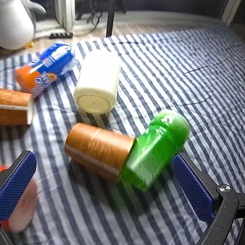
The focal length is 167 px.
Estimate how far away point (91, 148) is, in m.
0.208
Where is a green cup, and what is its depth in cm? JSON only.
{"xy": [154, 151], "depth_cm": 21.0}
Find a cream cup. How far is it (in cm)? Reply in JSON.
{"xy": [97, 86], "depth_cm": 25.9}
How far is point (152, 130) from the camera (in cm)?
23.7
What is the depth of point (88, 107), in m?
0.288
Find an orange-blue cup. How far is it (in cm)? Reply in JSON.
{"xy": [36, 79], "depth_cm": 28.3}
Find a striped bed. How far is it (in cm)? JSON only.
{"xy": [199, 81], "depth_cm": 38.7}
